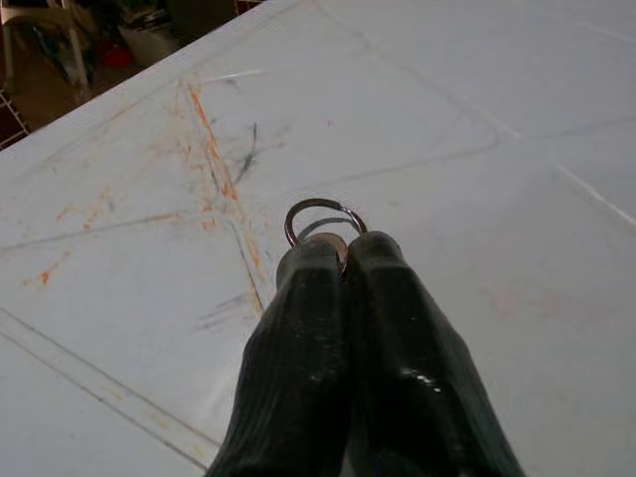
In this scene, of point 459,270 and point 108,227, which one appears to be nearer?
point 459,270

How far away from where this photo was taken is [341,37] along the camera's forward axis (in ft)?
0.810

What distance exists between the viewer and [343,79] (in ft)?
0.676

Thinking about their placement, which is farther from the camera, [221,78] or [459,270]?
[221,78]

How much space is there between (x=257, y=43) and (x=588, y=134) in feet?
0.624

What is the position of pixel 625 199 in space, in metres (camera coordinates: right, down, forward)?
(0.099, -0.012, 0.129)

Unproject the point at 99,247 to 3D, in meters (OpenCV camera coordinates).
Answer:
(-0.074, 0.004, 0.135)

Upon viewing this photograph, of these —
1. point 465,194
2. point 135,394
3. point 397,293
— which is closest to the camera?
point 397,293

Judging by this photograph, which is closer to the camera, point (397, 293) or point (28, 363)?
point (397, 293)

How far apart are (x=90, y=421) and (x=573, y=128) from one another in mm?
189

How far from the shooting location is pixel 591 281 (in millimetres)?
108

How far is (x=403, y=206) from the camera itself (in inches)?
5.27

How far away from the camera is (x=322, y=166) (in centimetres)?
15.5

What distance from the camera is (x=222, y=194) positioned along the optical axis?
14.9 cm

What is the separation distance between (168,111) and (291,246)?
11.7 cm

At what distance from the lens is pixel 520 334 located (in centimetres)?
9.9

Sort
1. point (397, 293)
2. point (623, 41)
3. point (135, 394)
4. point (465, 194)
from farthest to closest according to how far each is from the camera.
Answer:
1. point (623, 41)
2. point (465, 194)
3. point (135, 394)
4. point (397, 293)

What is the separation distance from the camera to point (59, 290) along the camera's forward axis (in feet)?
0.406

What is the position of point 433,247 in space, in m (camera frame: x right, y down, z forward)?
(0.035, 0.004, 0.120)

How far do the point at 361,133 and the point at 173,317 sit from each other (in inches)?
4.13

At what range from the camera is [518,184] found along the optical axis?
13.8cm

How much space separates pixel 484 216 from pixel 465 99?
0.256 feet

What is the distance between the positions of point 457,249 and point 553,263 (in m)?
0.026
